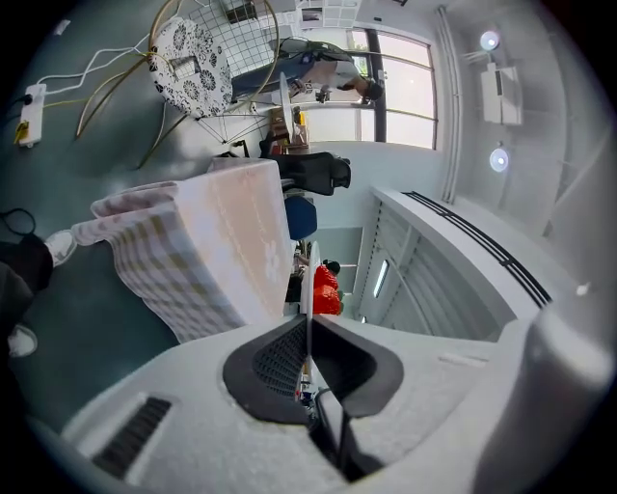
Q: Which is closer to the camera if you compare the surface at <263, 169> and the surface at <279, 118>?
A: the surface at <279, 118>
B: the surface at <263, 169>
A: B
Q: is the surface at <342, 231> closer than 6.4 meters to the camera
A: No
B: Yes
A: B
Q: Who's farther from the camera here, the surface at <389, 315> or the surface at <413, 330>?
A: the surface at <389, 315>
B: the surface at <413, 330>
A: A
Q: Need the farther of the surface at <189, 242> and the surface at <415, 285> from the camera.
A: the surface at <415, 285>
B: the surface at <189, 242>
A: A
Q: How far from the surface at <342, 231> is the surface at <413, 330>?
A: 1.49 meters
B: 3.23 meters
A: B
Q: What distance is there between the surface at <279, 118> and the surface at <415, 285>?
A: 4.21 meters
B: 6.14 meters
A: A
